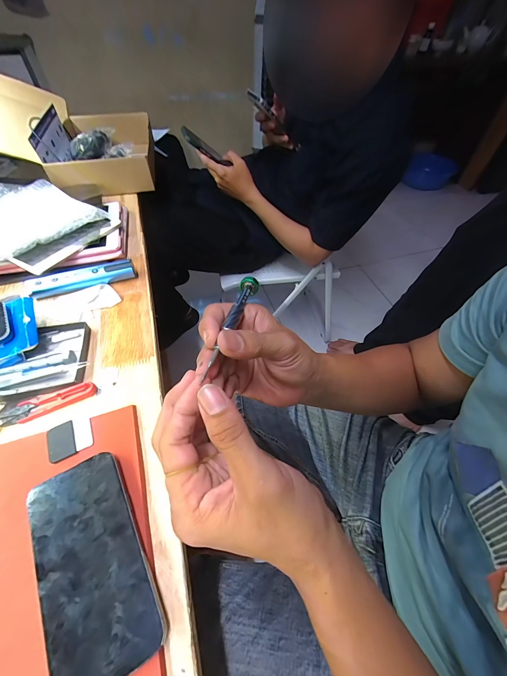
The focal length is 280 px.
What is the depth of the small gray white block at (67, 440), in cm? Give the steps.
Opposite edges: (47, 449), (91, 428)
Real span across the view ≈ 5.2 cm
Span in the image = √((91 - 47)² + (449 - 428)²) = 49 px
Distance from the camera = focal length × real span / span in the image = 280 × 5.2 / 49 = 29.7 cm
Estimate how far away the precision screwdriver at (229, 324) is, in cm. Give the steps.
Opposite edges: (253, 277), (200, 383)
Real span across the view ≈ 9.2 cm
Span in the image = √((253 - 200)² + (383 - 277)²) = 119 px
Distance from the camera = focal length × real span / span in the image = 280 × 9.2 / 119 = 21.6 cm
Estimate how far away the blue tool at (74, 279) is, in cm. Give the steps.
Opposite edges: (27, 290), (134, 267)
Real span across the view ≈ 17.2 cm
Span in the image = √((134 - 27)² + (290 - 267)²) = 109 px
Distance from the camera = focal length × real span / span in the image = 280 × 17.2 / 109 = 44.2 cm
